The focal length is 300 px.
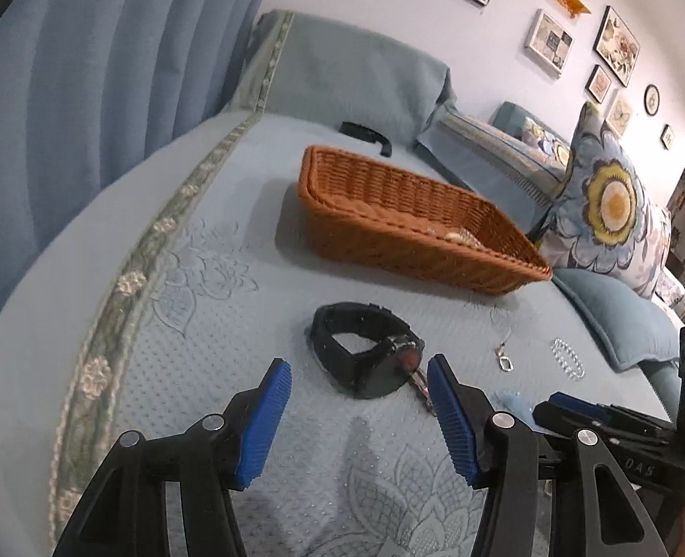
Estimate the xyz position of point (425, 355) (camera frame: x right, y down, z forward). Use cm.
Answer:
(6.2, 5.8, 21.7)

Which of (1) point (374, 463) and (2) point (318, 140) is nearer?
(1) point (374, 463)

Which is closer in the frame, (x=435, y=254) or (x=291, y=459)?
(x=291, y=459)

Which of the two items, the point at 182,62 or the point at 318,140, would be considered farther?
the point at 318,140

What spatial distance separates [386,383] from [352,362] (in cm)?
2.9

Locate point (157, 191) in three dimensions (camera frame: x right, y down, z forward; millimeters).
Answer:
(-227, -106, 306)

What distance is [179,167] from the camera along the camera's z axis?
0.38 m

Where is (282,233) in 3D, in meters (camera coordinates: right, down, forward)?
(-0.059, -0.045, 0.292)

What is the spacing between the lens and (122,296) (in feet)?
0.58

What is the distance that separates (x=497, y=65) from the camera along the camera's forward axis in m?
1.07

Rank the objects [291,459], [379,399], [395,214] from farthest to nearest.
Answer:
1. [395,214]
2. [379,399]
3. [291,459]

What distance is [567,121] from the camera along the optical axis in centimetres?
123.7

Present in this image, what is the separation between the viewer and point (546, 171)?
567mm

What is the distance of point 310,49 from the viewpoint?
34.63 inches

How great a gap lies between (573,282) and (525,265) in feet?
1.10

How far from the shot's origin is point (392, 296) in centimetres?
26.3

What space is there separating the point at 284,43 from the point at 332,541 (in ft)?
4.16

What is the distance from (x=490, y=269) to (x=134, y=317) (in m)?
0.31

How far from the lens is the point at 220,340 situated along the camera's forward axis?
177 millimetres

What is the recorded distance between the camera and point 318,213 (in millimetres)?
220

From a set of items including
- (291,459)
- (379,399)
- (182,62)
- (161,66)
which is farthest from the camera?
(182,62)

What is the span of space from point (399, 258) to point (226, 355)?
6.75 inches

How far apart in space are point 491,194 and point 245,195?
624 millimetres
